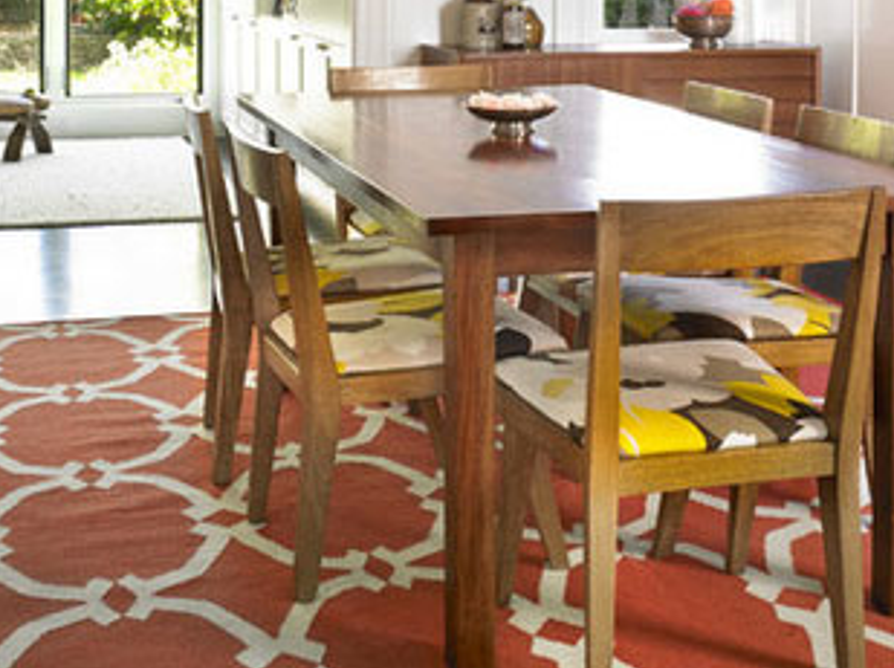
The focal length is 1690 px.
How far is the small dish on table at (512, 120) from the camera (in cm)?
365.2
